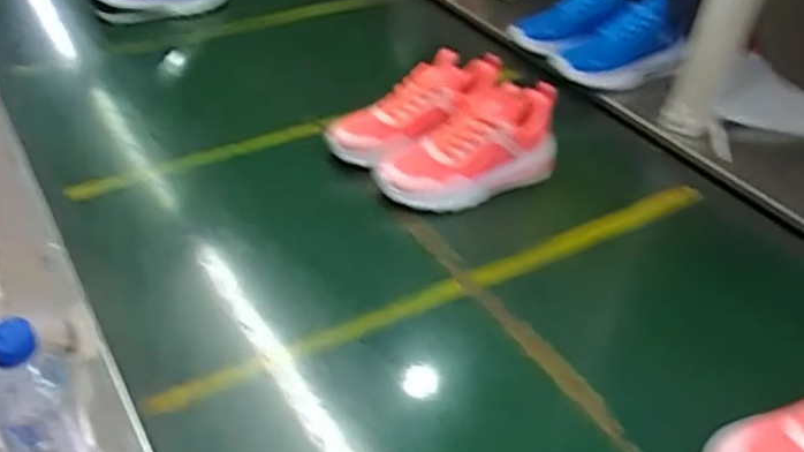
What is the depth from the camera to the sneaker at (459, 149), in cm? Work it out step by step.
Edge pixels: (372, 176), (554, 106)
Physical span across the line of sight ~ 24.4 cm
Span in the image = sqrt((554 - 372)**2 + (176 - 106)**2) = 195 px
Focal length ~ 740 px
Depth = focal length * physical span / span in the image = 740 * 24.4 / 195 = 92.6 cm
